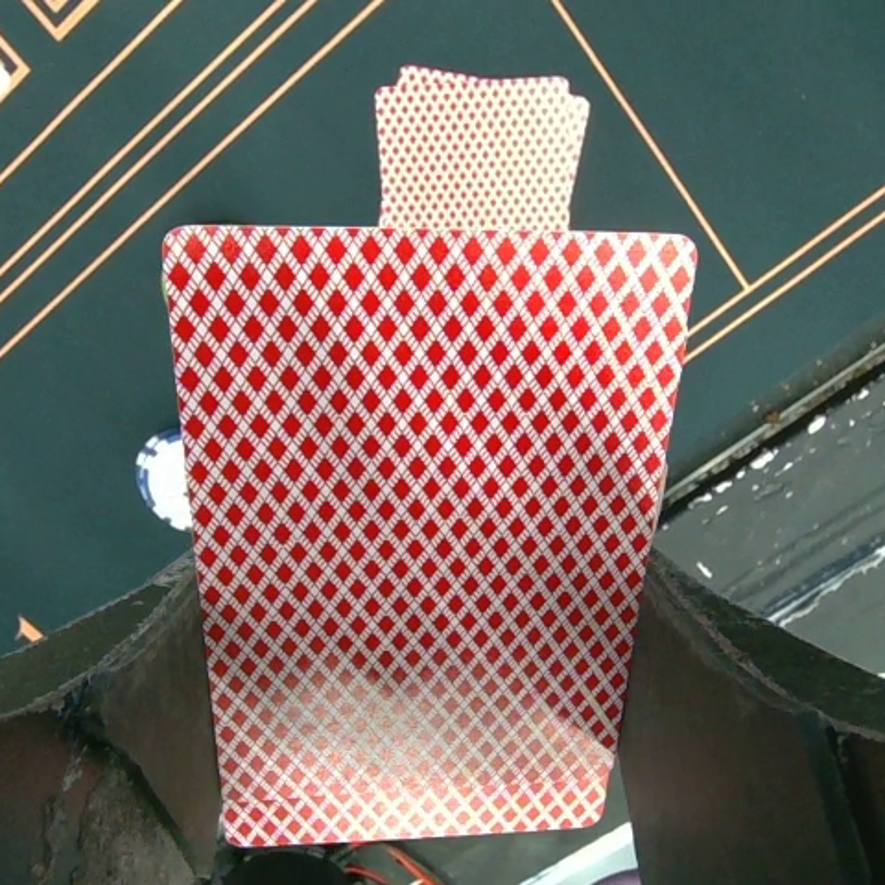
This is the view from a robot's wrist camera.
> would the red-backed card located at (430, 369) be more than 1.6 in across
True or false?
true
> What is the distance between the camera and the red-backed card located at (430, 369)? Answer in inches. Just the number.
3.9
